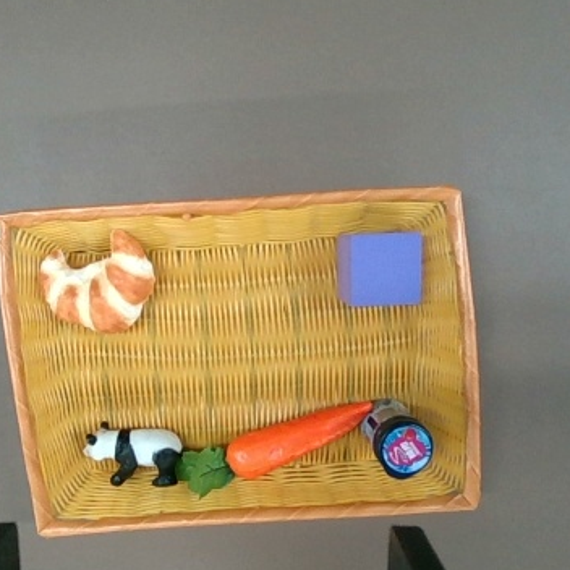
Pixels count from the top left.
The longest visible dimension of the tray is 40 centimeters.
In reality, the tray is 28 centimeters wide.
Seen from the camera, the tray lies at a depth of 53 centimeters.
